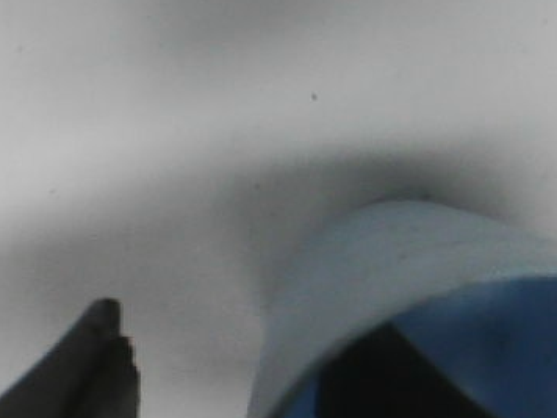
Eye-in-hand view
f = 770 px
What's the range from the camera to point 124,99? (Unit: centimetres) Answer: Along the camera's viewing axis, point 124,99 is 16.3 cm out.
how far point 110,365 from point 312,44
(Unit: centimetres) Answer: The estimated distance from point 312,44 to point 110,365 is 8.6 cm.
how far away is point 470,93 from the camera in this shot
(Unit: centimetres) Answer: The camera is separated from point 470,93 by 16.7 cm.
Does point 110,365 sit beyond the 20 cm mark from the camera? Answer: no
Say the depth of point 182,290. (Unit: centimetres) Answer: The picture puts point 182,290 at a depth of 17.2 cm.
